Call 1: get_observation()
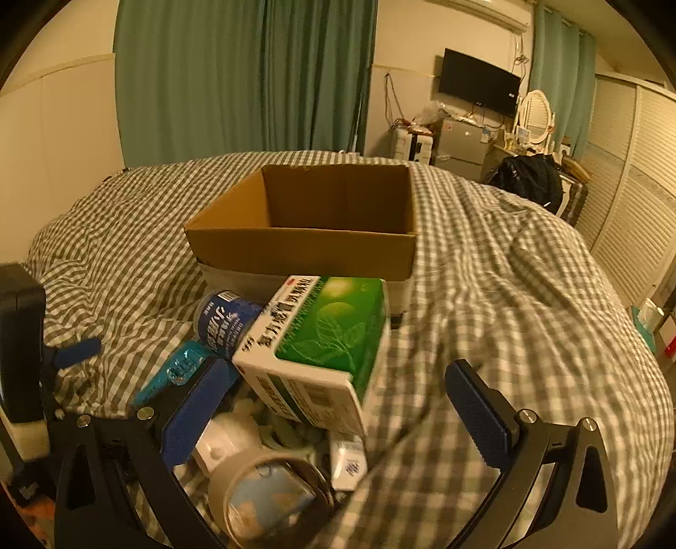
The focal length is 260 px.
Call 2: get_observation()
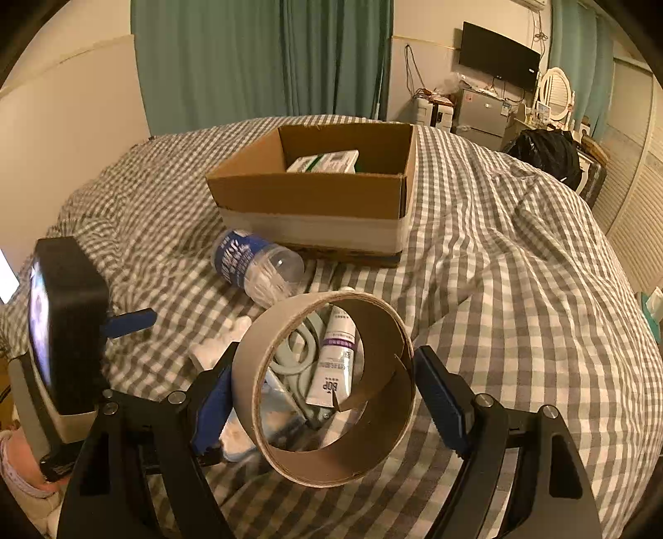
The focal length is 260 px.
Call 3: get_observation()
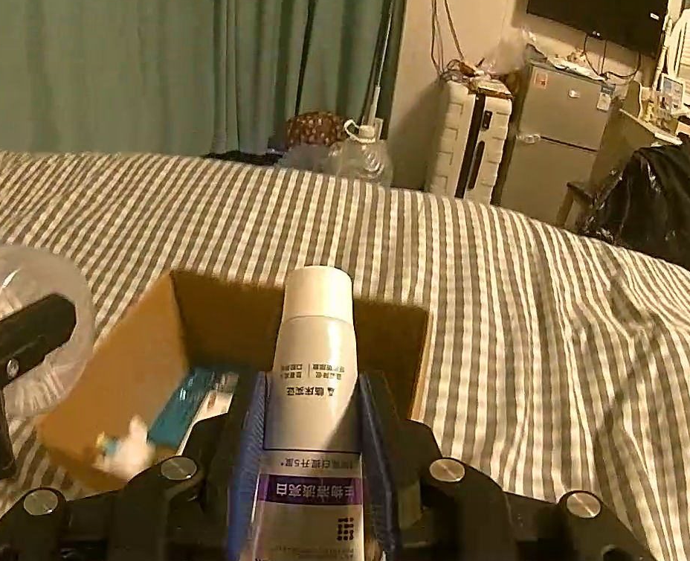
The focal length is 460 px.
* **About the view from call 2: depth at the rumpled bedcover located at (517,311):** 15 cm
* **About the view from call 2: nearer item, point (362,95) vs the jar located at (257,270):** the jar located at (257,270)
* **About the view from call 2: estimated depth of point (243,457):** 16 cm
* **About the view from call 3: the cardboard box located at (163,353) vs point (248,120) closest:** the cardboard box located at (163,353)
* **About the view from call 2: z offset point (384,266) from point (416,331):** 6 cm
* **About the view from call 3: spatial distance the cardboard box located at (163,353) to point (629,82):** 232 cm
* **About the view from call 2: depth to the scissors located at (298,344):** 23 cm
